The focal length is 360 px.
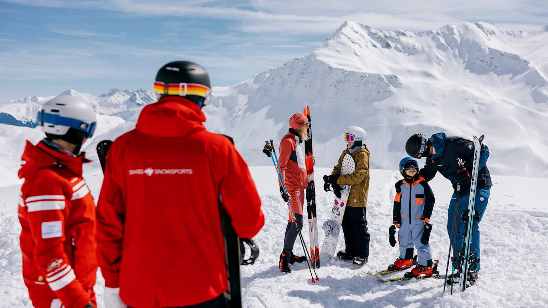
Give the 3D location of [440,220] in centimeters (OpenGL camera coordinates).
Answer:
(391, -157, -855)

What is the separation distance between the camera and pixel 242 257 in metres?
2.33

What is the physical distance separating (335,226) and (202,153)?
16.7 feet

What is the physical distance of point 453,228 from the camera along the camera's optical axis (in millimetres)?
5391

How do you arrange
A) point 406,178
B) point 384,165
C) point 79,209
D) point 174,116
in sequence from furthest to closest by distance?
1. point 384,165
2. point 406,178
3. point 79,209
4. point 174,116

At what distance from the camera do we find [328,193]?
1066 cm

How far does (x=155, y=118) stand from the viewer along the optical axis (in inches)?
74.6

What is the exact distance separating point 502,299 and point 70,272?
16.6ft

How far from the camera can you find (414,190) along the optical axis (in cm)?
576

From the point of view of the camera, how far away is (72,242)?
2.58 metres

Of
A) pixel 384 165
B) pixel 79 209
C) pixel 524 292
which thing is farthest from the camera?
pixel 384 165

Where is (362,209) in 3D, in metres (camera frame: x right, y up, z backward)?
(1.53, -0.97, -6.34)

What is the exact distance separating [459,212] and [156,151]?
496cm

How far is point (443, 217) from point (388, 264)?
3.02 meters

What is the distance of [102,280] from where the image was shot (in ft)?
19.0

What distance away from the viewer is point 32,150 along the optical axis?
8.03 feet

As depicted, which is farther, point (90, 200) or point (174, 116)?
point (90, 200)

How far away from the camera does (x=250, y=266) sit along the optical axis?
6488 mm

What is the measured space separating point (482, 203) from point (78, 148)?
5.32m

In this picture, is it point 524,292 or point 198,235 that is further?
point 524,292

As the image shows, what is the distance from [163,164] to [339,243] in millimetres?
6118

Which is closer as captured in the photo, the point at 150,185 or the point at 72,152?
the point at 150,185

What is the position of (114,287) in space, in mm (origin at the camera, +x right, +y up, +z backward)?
(-937, -788, -2141)
